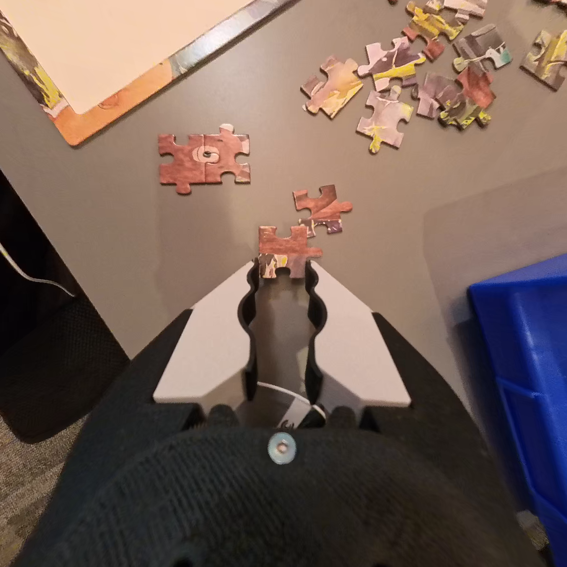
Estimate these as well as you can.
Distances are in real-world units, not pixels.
Calculate the distance from the point at 403,254 to the point at 59,403.
Somewhere around 13.0 inches.

Tell me the distance from the camera to the point at 403,254.
Roughly 6.9 inches from the viewpoint.

How far apart, point to point, are the point at 91,181 and the point at 44,386?
roughly 7.8 inches

How far away from the viewer does the point at 44,386 sit?
It's 8.8 inches away.

Distance from camera to the point at 91,181: does it exceed 20 inches?
nope

how far away is the point at 404,93 from the camera in this shot
I'd say 6.9 inches.

I'd like the distance from the camera to the point at 59,403.
The camera is 8.7 inches from the point at 59,403.

Not the pixel distance, the real one: how far is the point at 325,80 from the point at 71,112?
About 7.0 inches.

